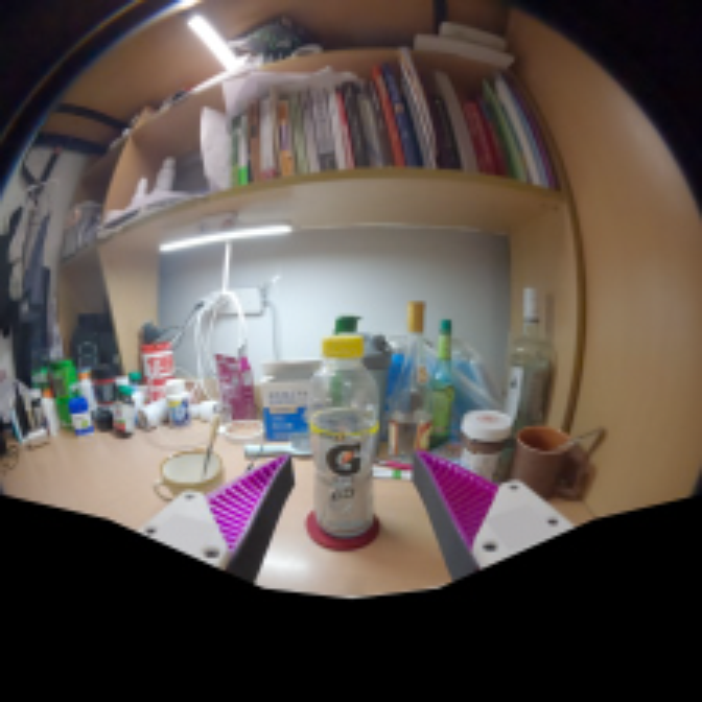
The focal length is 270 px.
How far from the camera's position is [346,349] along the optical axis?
25.5cm

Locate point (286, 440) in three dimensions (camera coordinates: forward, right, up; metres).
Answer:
(0.541, -0.138, -0.190)

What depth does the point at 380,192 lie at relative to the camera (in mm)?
394

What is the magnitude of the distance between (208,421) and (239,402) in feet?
0.331

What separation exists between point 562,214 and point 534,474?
1.379ft

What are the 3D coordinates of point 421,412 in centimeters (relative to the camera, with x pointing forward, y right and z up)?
(44.8, 11.7, -10.6)

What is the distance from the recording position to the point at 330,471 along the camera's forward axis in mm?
252

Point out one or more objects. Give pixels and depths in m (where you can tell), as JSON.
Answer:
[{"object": "cluttered desk", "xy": [126, 477]}, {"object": "Gatorade bottle", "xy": [346, 440], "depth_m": 0.243}, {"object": "bookshelf", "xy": [346, 202], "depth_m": 0.441}, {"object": "jar", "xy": [487, 440], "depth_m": 0.343}, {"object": "cup", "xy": [546, 459], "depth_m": 0.285}]

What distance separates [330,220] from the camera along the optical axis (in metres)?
0.563

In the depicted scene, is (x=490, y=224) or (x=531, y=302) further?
(x=490, y=224)

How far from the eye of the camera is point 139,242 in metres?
0.499

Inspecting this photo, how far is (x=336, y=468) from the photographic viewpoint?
0.820 ft

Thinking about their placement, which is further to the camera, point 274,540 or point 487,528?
point 274,540

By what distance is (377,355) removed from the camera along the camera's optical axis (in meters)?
0.451

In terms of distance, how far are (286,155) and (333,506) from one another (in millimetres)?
524

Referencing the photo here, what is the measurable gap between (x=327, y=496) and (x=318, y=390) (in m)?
0.121

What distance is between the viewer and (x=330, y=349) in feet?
0.834
